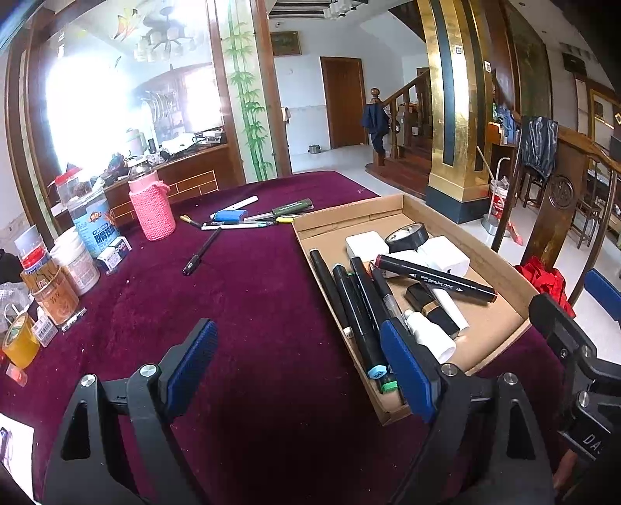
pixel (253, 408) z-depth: 17.1 centimeters
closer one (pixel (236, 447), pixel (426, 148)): Pixel (236, 447)
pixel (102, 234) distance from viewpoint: 38.7 centimeters
